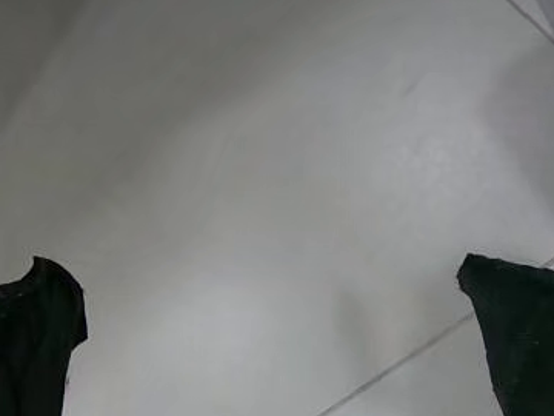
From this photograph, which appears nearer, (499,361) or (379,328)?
(499,361)

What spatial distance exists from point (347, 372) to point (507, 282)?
38.4 cm

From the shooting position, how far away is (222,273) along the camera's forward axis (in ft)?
1.69

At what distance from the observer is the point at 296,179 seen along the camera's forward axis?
0.50 meters

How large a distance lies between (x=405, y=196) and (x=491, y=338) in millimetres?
375

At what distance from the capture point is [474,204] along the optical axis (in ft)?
1.49

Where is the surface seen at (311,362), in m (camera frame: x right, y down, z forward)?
(0.025, 0.117, 0.479)

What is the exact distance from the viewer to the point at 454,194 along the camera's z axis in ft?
1.51

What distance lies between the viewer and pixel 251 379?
1.624 feet

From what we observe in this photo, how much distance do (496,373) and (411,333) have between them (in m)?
0.37

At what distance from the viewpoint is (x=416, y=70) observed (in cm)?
47.8

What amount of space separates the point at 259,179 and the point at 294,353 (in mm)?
140

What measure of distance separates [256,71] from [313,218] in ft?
0.43

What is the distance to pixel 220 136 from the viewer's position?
0.53 meters

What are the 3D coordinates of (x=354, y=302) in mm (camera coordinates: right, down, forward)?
(56, 70, 474)

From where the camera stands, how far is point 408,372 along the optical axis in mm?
452

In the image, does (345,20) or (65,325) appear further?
(345,20)

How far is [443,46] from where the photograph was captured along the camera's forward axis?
47.2 centimetres

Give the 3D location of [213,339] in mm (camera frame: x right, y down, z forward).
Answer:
(-53, 107, 511)

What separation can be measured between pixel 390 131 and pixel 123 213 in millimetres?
242

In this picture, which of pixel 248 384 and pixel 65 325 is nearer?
pixel 65 325
